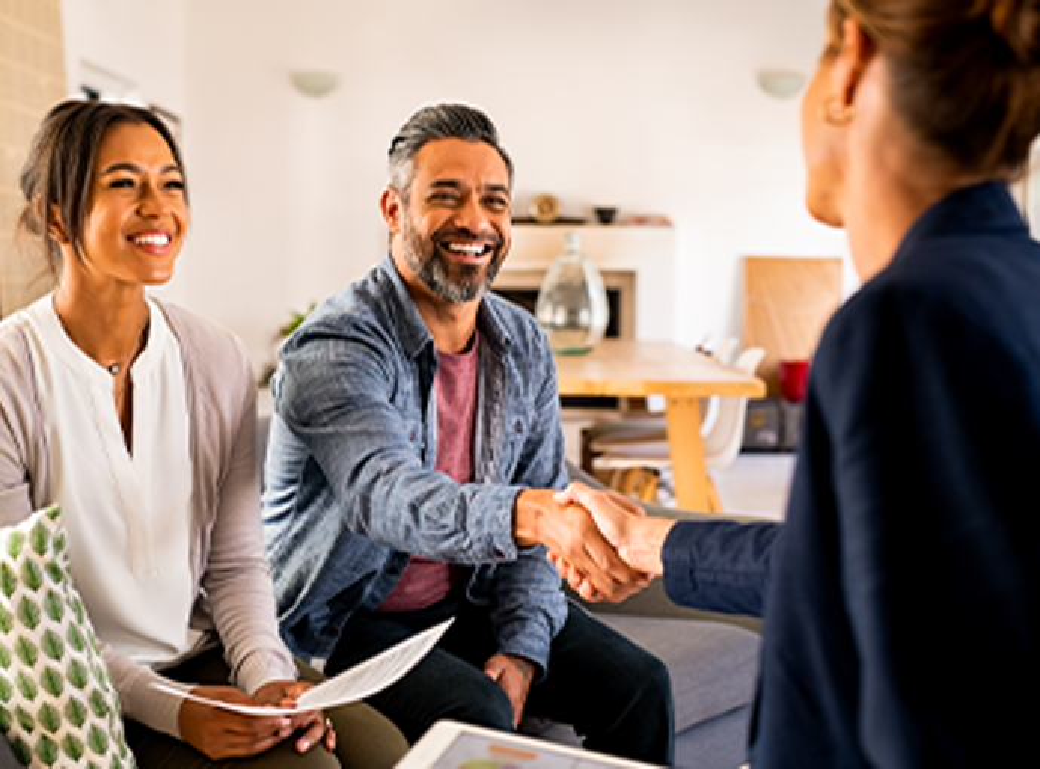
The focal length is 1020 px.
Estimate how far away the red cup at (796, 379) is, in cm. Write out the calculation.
Opposite edges: (794, 361), (794, 403)
Actual size ≈ 26.4 cm
Size in pixels = 403 - 361 = 42 px
Depth = focal length × actual size / size in pixels = 1020 × 26.4 / 42 = 641.1 cm
